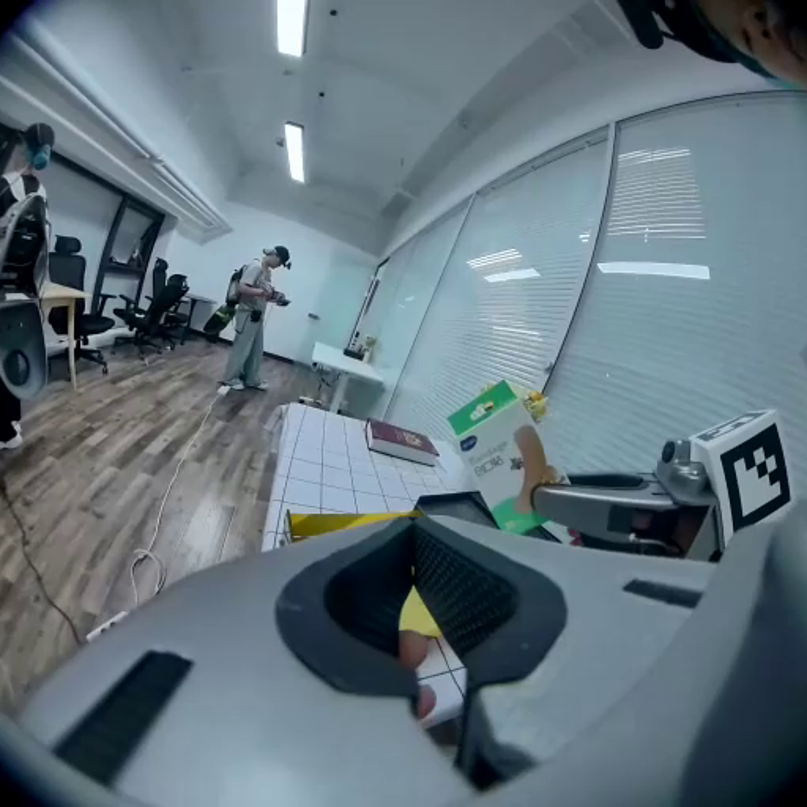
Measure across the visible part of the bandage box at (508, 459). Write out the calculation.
True size ~ 6.2 cm
Opposite edges: (475, 478), (540, 442)
Size in pixels = sqrt((540 - 475)**2 + (478 - 442)**2) = 74 px
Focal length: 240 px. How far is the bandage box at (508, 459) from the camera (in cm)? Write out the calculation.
Distance = focal length * true size / size in pixels = 240 * 6.2 / 74 = 20.1 cm
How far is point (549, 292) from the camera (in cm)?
73.0
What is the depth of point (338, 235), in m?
3.682
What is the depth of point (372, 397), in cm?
215.5
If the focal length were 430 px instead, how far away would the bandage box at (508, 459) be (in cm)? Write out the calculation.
Distance = focal length * true size / size in pixels = 430 * 6.2 / 74 = 36.0 cm
